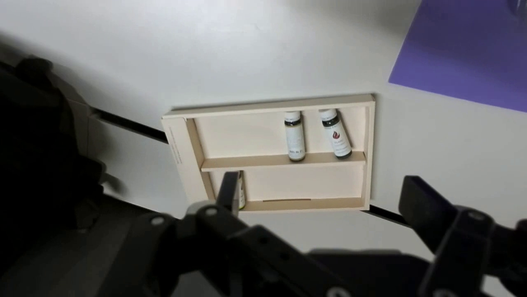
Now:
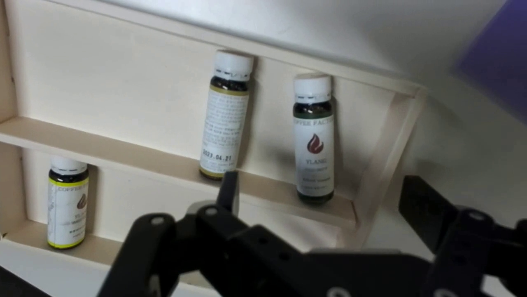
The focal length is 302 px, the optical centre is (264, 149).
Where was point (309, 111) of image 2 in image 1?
[329, 123]
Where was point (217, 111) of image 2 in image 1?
[291, 134]
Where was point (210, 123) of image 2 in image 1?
[289, 140]
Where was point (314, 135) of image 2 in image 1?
[334, 131]
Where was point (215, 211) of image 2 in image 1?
on the gripper
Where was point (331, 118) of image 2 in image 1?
[339, 122]
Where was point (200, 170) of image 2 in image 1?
[290, 159]
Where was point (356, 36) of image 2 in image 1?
[339, 84]
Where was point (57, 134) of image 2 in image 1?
[225, 162]
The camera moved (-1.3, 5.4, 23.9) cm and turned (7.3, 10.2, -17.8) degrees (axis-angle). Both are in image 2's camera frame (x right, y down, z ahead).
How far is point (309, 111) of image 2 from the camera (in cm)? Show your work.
In image 1: (329, 123)
Lens distortion: small
Corrected for the turn = (329, 123) rotated by (-7.3, -10.2, 17.8) degrees = (274, 174)
Parallax in y = 174 − 111 = 63 px
Pixels from centre = 174 − 149 = 25 px
Depth = (focal length × move down − pixels from centre × move ahead) / parallax = (302 × 5.4 − 25 × 23.9) / 63 = (1630.8 − 597.5) / 63 = 1033.3 / 63 = 16.4 cm
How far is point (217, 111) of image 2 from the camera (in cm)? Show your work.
In image 1: (291, 134)
Lens distortion: small
Corrected for the turn = (291, 134) rotated by (-7.3, -10.2, 17.8) degrees = (235, 173)
Parallax in y = 173 − 111 = 62 px
Pixels from centre = 173 − 149 = 24 px
Depth = (focal length × move down − pixels from centre × move ahead) / parallax = (302 × 5.4 − 24 × 23.9) / 62 = (1630.8 − 573.6) / 62 = 1057.2 / 62 = 17.1 cm
